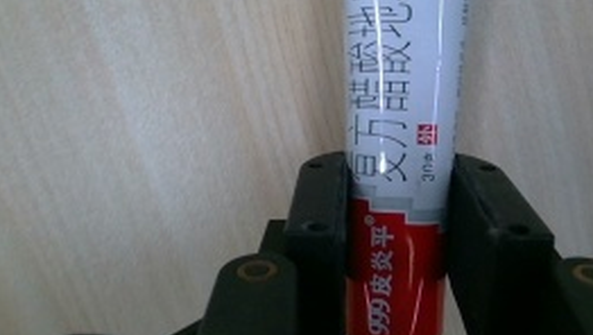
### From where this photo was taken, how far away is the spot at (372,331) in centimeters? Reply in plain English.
8.4 cm from the camera.

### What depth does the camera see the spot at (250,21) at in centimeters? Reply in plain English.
About 11.3 cm.

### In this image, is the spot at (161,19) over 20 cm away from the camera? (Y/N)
N

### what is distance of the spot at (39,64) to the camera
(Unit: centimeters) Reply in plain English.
Close to 11.6 cm.

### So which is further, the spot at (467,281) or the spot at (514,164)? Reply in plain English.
The more distant is the spot at (514,164).

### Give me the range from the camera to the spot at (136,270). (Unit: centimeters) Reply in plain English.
Its depth is about 12.9 cm.

